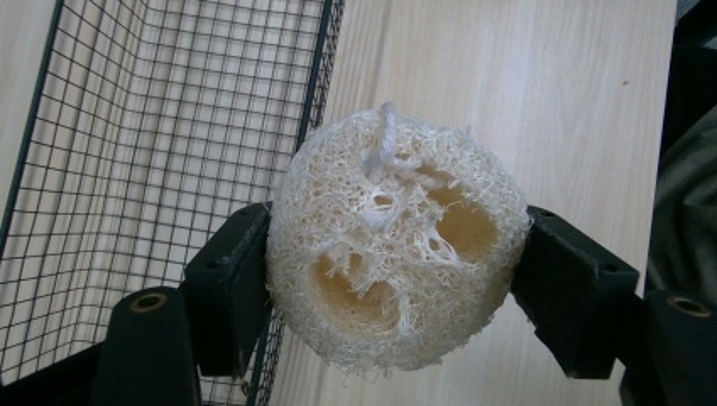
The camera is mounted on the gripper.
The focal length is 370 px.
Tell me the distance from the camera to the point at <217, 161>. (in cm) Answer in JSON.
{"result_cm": 26.8}
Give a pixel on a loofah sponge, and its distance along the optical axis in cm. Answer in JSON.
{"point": [398, 254], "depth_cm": 7.8}
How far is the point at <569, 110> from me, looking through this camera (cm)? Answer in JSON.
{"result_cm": 27.3}
